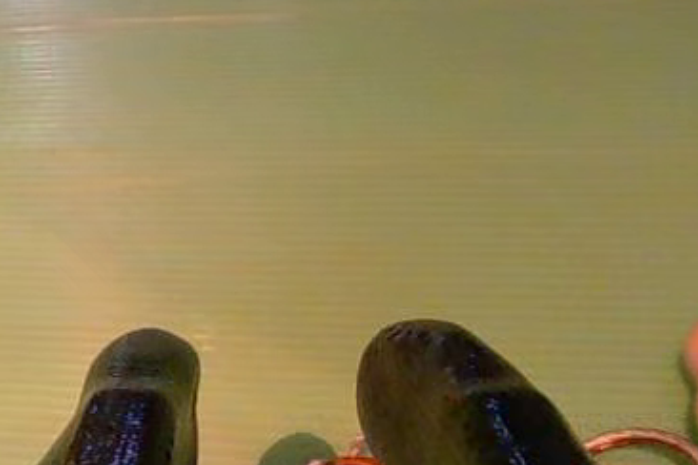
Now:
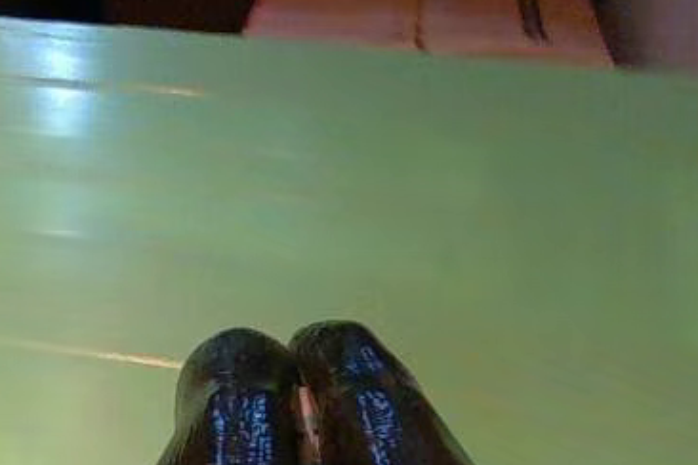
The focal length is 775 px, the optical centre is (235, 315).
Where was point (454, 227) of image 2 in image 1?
out of view
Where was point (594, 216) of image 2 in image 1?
out of view
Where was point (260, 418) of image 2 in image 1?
on the gripper
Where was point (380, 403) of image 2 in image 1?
on the gripper
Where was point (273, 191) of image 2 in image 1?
out of view
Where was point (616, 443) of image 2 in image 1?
out of view
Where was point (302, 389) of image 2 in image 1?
on the gripper
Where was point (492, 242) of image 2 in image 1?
out of view
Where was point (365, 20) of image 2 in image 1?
out of view
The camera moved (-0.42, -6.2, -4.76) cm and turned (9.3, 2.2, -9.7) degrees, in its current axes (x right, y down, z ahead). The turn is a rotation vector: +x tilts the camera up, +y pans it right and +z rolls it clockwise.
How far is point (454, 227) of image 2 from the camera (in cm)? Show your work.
In image 1: out of view, so can't triangulate
Depth by eye ≈ 32.3 cm
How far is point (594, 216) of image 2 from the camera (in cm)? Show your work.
In image 1: out of view, so can't triangulate
Depth by eye ≈ 32.9 cm
